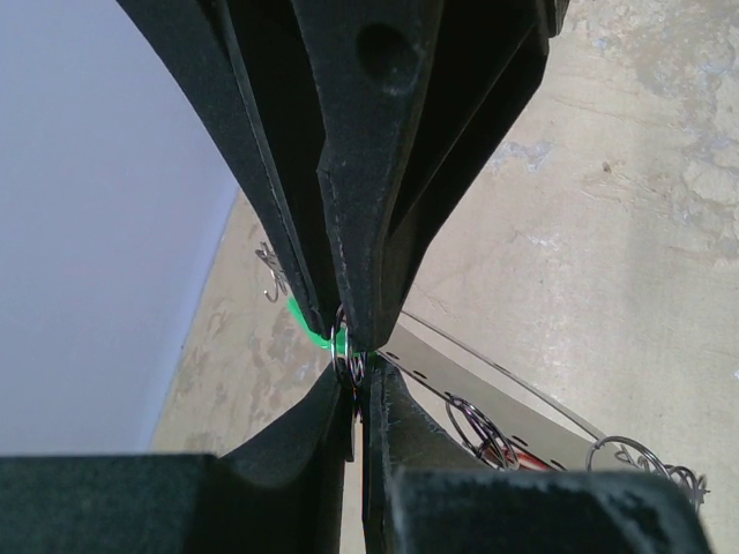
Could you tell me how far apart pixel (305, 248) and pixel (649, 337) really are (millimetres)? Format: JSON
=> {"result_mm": 294}
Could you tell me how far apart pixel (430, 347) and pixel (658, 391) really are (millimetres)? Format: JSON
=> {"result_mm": 177}
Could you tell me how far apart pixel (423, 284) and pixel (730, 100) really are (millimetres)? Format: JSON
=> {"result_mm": 269}
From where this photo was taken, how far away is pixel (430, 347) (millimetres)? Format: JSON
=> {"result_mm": 419}
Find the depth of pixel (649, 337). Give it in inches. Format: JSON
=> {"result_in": 12.4}
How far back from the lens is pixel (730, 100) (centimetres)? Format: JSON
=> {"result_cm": 33.4}
